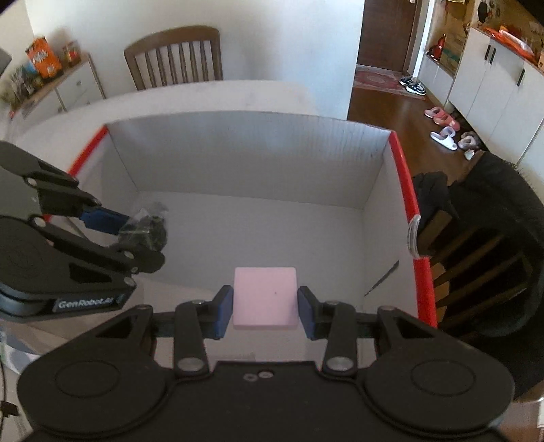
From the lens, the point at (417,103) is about 1890 millimeters away.
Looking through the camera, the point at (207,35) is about 797 millimeters away.
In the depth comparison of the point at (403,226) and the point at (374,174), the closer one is the point at (403,226).
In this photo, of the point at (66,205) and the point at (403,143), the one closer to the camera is the point at (66,205).
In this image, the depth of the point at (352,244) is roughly 247 millimeters.
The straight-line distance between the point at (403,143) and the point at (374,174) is 1679 millimeters.
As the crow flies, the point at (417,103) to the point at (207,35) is 2054 millimeters.
